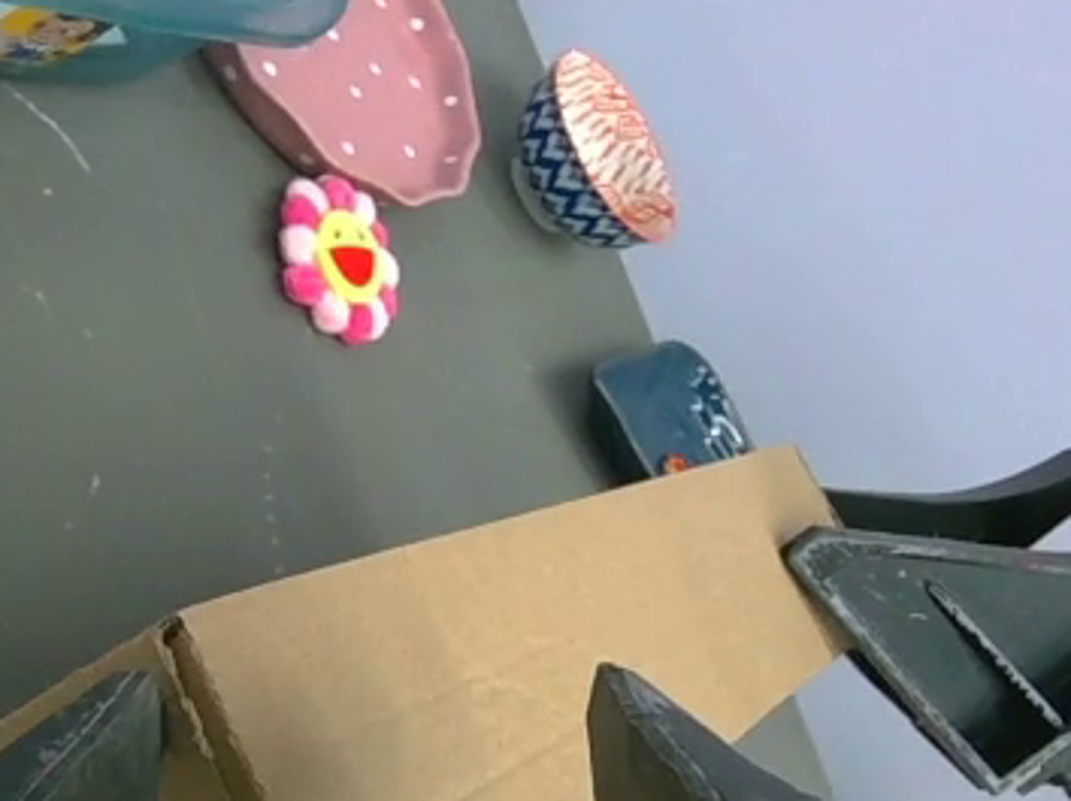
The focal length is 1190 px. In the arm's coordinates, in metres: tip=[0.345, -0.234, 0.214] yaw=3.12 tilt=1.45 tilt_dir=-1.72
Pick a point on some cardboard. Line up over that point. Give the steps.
Cardboard: pixel (379, 757)
Spot straight below the gripper: (296, 725)
Offset right in the image ≈ 0.016 m
Offset up in the image ≈ 0.000 m
Image right, in the arm's axes = (cos(yaw), sin(yaw)) = (cos(3.12), sin(3.12)) = (-1.000, 0.022)
Image up, in the arm's axes = (-sin(yaw), cos(yaw)) = (-0.022, -1.000)
Move = offset right * image right + offset up * image up = 0.016 * (-1.000, 0.022) + 0.000 * (-0.022, -1.000) = (-0.016, 0.000) m
Goal = tip + move = (0.345, -0.234) + (-0.016, 0.000) = (0.329, -0.234) m
Length of the move = sqrt((-0.016)^2 + 0.000^2) = 0.016 m
Lined up before the move (within 0.02 m)? 0.016 < 0.02, so yes
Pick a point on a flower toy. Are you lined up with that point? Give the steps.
Flower toy: pixel (337, 264)
Spot straight below the gripper: (296, 725)
Offset right in the image ≈ 0.153 m
Offset up in the image ≈ 0.288 m
Image right, in the arm's axes = (cos(yaw), sin(yaw)) = (cos(3.12), sin(3.12)) = (-1.000, 0.022)
Image up, in the arm's axes = (-sin(yaw), cos(yaw)) = (-0.022, -1.000)
Move = offset right * image right + offset up * image up = 0.153 * (-1.000, 0.022) + 0.288 * (-0.022, -1.000) = (-0.159, -0.285) m
Goal = tip + move = (0.345, -0.234) + (-0.159, -0.285) = (0.186, -0.519) m
Length of the move = sqrt((-0.159)^2 + (-0.285)^2) = 0.326 m
Lined up (within 0.02 m)? 0.326 >= 0.02, so no
